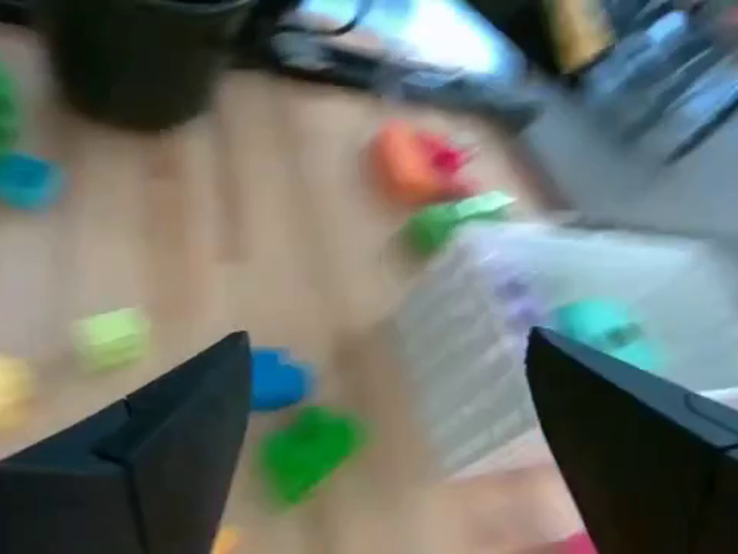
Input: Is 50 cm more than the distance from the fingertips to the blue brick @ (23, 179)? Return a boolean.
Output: True
